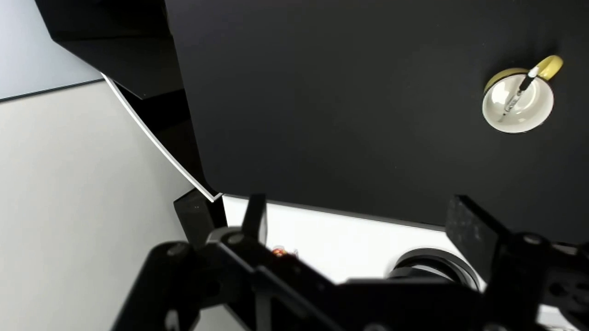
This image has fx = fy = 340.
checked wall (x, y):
not found
nearer item, the point at x=565, y=79 vs the point at x=57, y=50:
the point at x=565, y=79
pen (x, y):
x=526, y=84
